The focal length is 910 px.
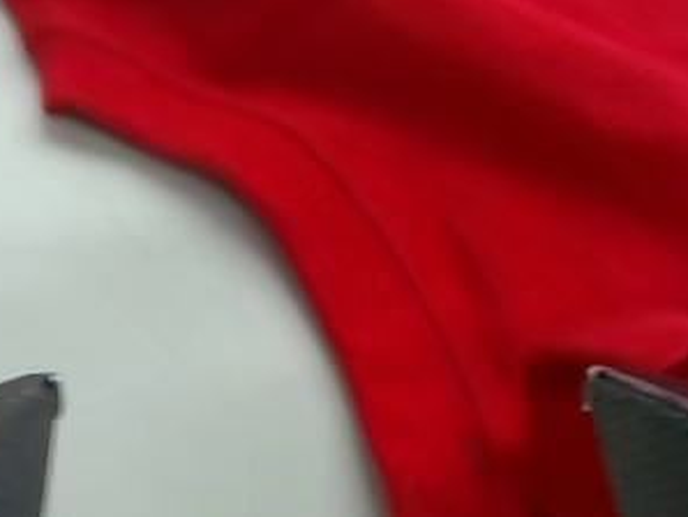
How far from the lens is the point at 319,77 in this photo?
0.171 meters

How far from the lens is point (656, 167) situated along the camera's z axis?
16.0cm

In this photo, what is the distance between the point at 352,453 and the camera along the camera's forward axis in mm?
137

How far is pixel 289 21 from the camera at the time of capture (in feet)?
0.559

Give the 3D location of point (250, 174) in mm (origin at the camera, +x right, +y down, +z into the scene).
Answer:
(-17, -15, 162)

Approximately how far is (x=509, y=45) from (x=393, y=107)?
0.072ft

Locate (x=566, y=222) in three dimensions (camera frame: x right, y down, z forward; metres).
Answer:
(0.037, -0.006, 0.160)

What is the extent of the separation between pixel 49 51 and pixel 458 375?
10.2 centimetres

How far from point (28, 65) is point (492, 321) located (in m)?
0.107

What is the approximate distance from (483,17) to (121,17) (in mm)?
69

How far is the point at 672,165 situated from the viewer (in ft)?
0.523

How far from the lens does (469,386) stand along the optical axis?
141mm

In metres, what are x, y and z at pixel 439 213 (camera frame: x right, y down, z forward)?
(0.016, -0.007, 0.159)

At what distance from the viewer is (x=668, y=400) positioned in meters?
0.089

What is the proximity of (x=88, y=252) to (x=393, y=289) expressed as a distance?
0.174ft

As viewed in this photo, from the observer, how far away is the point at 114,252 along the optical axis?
0.157m

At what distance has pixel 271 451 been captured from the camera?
13.6cm
